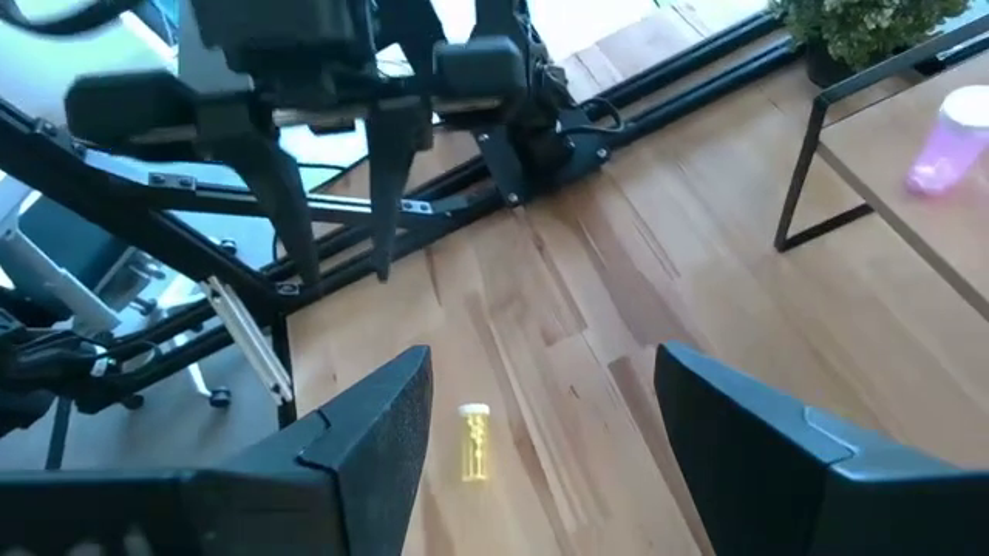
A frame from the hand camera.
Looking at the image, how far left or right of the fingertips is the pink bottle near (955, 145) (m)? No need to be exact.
right 0.22 metres
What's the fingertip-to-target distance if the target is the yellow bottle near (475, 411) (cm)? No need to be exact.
approx. 36 centimetres
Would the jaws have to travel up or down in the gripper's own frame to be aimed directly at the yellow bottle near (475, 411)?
down
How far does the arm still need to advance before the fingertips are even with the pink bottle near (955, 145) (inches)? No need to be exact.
approx. 6 inches
